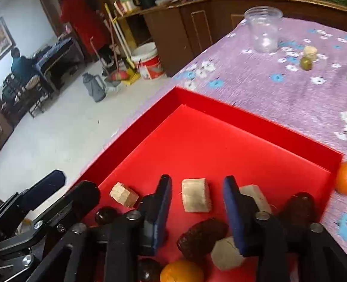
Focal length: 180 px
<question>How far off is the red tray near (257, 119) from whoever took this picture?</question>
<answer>Around 17.9 centimetres.</answer>
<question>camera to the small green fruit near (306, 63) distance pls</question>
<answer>Around 23.1 centimetres.</answer>
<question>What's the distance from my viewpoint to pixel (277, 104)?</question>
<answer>Around 21.8 centimetres.</answer>
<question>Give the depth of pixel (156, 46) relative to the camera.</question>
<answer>Around 153.7 centimetres.</answer>
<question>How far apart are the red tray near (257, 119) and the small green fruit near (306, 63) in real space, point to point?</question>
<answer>Around 18.0 centimetres.</answer>
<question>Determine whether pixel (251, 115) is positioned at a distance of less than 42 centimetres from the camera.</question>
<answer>Yep.</answer>
